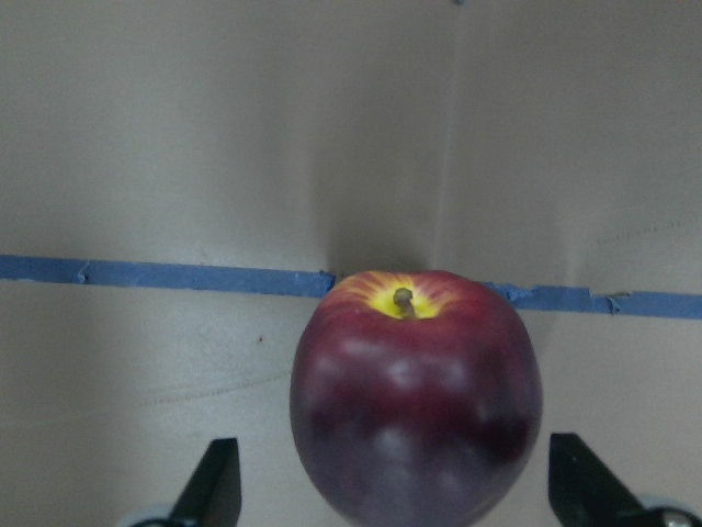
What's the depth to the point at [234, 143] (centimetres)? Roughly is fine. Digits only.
18
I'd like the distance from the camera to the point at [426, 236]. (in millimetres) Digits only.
186
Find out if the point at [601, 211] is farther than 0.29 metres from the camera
no
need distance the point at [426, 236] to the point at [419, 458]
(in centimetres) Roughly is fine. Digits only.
8
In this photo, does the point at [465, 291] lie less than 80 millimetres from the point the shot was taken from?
no
